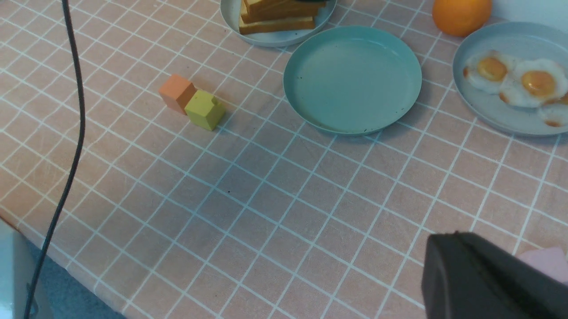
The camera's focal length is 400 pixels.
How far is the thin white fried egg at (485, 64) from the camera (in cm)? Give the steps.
Physical size ≈ 5.4 cm
Edge pixels: (472, 55), (504, 78)
Size in pixels = sqrt((504 - 472)^2 + (78 - 55)^2) = 39 px
Depth = focal length * physical size / size in pixels = 400 * 5.4 / 39 = 55.4 cm
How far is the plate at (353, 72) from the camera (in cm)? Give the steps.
Physical size ≈ 19.0 cm
Edge pixels: (283, 80), (421, 80)
Size in pixels = 421 - 283 = 138 px
Depth = focal length * physical size / size in pixels = 400 * 19.0 / 138 = 55.1 cm
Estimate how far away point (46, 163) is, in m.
0.561
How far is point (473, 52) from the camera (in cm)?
57.2
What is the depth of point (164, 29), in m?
0.667
